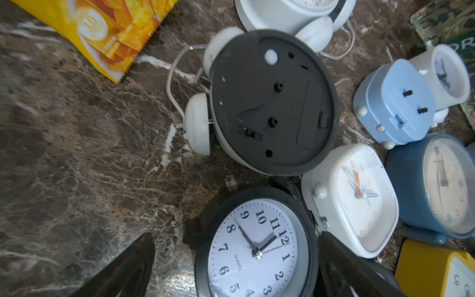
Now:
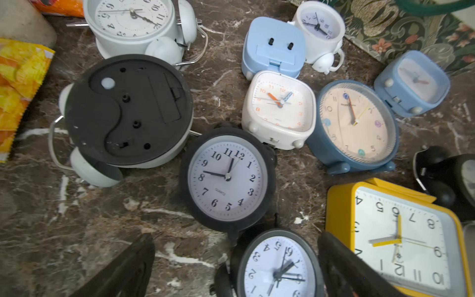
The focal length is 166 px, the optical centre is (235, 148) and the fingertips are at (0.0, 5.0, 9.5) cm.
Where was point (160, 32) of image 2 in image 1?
[327, 9]
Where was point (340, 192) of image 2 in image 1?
[423, 251]
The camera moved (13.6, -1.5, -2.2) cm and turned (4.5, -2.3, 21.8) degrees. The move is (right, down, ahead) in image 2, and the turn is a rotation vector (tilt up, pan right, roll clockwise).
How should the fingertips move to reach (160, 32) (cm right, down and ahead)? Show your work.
Match in image 1: (327, 9)
Lens distortion: small
With the camera's turn undone = (327, 9) rotated by (-4.5, 2.3, -21.8) degrees = (276, 4)
Parallax in x = 276 - 160 = 116 px
Pixels from centre = 276 - 235 = 41 px
Depth = (focal length * move right - pixels from centre * move ahead) / parallax = (166 * 13.6 - 41 * (-2.2)) / 116 = (2257.6 - (-90.2)) / 116 = 2347.8 / 116 = 20.2 cm
Right of the camera ≈ -9.2 cm
Down from the camera ≈ -13.2 cm
Offset = (right, down, depth) - fingertips = (-9.2, -13.2, 20.2) - (0.0, 5.0, 9.5) = (-9.2, -18.2, 10.7) cm
Is that point where the fingertips would close? no
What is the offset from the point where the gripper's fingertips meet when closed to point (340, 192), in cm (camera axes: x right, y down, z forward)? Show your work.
Match in image 1: (423, 251)
Lens distortion: small
With the camera's turn undone = (423, 251) rotated by (-4.5, 2.3, -21.8) degrees = (477, 188)
Parallax in x = 477 - 340 = 137 px
Pixels from centre = 477 - 235 = 242 px
Depth = (focal length * move right - pixels from centre * move ahead) / parallax = (166 * 13.6 - 242 * (-2.2)) / 137 = (2257.6 - (-532.4)) / 137 = 2790 / 137 = 20.4 cm
Right of the camera ≈ 12.9 cm
Down from the camera ≈ 5.1 cm
Offset = (right, down, depth) - fingertips = (12.9, 5.1, 20.4) - (0.0, 5.0, 9.5) = (12.9, 0.1, 10.9) cm
Is that point where the fingertips would close? no
